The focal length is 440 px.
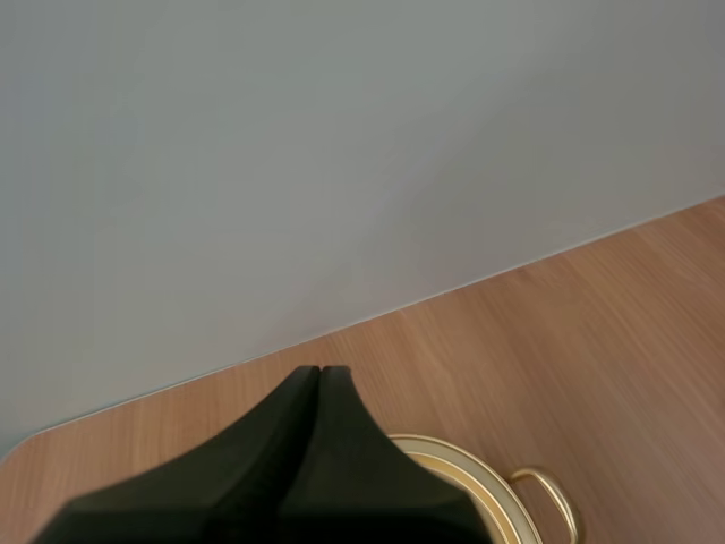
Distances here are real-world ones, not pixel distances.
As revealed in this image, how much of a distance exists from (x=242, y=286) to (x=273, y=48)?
190 millimetres

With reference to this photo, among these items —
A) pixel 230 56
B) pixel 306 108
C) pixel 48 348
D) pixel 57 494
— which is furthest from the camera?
pixel 57 494

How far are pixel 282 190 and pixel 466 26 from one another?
0.488 ft

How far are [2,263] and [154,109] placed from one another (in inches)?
5.78

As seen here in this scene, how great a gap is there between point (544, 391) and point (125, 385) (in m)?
0.382

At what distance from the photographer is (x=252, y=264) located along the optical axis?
1.116ft

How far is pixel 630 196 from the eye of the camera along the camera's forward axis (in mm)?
427

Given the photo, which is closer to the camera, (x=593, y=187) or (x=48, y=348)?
(x=48, y=348)

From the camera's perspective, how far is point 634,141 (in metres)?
0.366

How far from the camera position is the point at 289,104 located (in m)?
0.250

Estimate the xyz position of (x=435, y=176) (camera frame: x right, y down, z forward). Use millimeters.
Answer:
(48, -70, 328)

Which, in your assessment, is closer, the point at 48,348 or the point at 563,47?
the point at 563,47

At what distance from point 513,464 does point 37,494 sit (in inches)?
16.47

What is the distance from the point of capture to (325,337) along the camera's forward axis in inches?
17.38

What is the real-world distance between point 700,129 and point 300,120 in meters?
0.354

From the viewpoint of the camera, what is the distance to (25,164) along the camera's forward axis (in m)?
0.230

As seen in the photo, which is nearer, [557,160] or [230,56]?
[230,56]

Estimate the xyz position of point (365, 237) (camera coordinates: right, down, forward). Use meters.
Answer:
(-0.004, -0.027, 0.355)

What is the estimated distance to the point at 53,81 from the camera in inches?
8.08

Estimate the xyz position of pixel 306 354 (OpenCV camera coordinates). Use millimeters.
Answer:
(-63, 82, 433)

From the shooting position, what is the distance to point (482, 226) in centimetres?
39.2

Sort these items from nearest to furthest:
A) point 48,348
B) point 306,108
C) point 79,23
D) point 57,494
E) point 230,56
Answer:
point 79,23 → point 230,56 → point 306,108 → point 48,348 → point 57,494

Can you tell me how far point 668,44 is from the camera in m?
0.300
